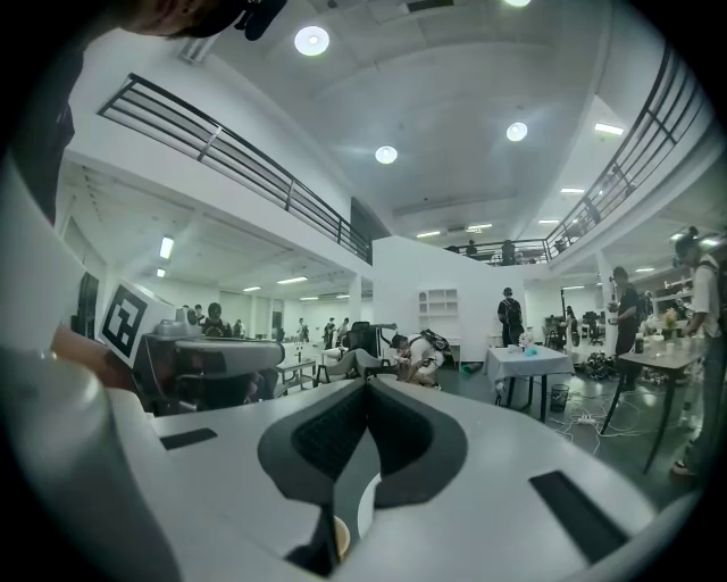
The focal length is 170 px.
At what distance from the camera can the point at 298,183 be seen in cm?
282.6

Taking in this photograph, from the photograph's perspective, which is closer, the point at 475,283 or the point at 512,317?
the point at 512,317

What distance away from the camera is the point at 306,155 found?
3191mm

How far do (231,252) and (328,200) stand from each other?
2.625 m

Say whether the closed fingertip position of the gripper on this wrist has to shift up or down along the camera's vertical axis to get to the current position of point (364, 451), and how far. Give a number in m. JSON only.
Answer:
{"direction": "down", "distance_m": 1.383}

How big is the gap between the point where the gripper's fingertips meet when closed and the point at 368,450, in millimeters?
1778

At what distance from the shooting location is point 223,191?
61.48 inches

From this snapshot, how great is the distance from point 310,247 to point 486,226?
868.2cm

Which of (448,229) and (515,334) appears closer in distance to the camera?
(515,334)

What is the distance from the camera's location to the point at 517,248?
5.017 m

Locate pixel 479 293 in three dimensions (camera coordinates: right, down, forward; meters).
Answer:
(2.846, 0.049, 3.910)

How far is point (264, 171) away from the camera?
2244mm

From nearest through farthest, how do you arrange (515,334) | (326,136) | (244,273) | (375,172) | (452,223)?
(515,334), (326,136), (244,273), (375,172), (452,223)

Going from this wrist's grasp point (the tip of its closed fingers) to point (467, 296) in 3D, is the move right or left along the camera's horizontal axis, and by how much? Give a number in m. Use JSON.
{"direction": "right", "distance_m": 2.532}

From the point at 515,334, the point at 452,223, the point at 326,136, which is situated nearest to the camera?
the point at 515,334

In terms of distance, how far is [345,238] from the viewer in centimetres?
450.2

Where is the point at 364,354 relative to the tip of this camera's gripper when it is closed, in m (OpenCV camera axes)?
(-0.045, 0.791, 2.140)

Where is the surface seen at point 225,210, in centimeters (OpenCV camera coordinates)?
(-175.6, -100.1, 163.7)

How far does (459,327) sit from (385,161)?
4.617 metres

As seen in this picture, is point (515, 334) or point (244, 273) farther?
point (244, 273)

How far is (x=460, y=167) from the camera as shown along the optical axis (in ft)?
15.236

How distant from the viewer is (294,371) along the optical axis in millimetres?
2727

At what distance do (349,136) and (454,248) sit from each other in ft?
16.230

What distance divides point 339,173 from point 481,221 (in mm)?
7248

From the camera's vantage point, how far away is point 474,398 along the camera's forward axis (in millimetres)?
2070

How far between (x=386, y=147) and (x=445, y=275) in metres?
3.569

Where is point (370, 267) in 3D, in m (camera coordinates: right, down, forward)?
(0.090, -0.730, 5.122)
